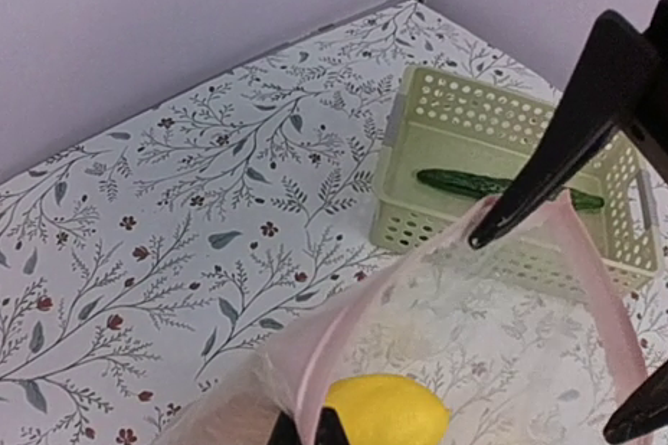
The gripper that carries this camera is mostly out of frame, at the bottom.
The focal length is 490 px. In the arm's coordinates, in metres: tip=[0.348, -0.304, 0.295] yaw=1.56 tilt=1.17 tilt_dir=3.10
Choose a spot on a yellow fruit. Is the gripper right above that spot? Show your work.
Yellow fruit: at (392, 418)
Going straight down, the gripper lands at: (307, 426)
Offset right in the picture ~ 0.057 m
Offset up in the picture ~ 0.038 m
Picture right, in the arm's axes = (cos(yaw), sin(yaw)) = (cos(1.56), sin(1.56)) = (0.011, 1.000)
Picture up, in the arm's axes = (-sin(yaw), cos(yaw)) = (-1.000, 0.011)
Move = offset right * picture right + offset up * picture up = 0.057 * (0.011, 1.000) + 0.038 * (-1.000, 0.011) = (-0.037, 0.057) m
Target = tip + move = (0.348, -0.304) + (-0.037, 0.057) = (0.311, -0.247) m
Length of the move = sqrt((-0.037)**2 + 0.057**2) = 0.068 m
Lined up (within 0.02 m)? 0.068 >= 0.02, so no
